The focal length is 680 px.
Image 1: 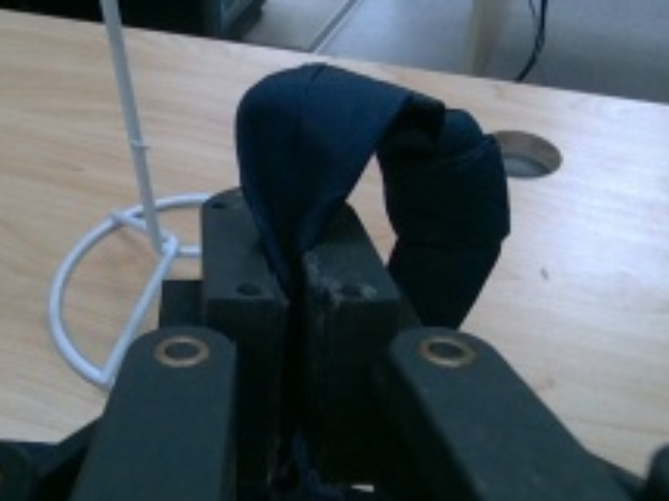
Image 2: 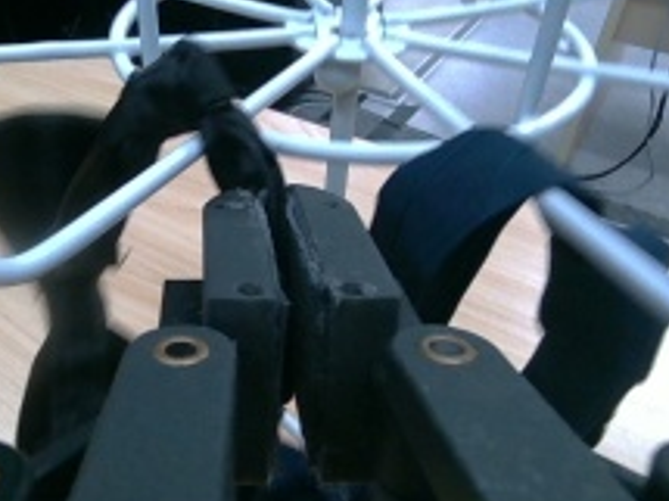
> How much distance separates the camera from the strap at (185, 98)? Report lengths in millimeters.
116
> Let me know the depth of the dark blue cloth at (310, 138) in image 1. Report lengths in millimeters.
91
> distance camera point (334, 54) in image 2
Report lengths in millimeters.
141
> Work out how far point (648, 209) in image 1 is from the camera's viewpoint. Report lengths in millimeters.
392
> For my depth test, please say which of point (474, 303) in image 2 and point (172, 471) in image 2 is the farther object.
point (474, 303) in image 2
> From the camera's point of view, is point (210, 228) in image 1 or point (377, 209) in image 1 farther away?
point (377, 209) in image 1
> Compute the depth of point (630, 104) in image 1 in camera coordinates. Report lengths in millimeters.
469
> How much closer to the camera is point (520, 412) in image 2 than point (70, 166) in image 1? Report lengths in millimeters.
343
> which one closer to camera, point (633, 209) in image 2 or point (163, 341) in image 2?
point (163, 341) in image 2
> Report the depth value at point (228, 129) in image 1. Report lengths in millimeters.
442
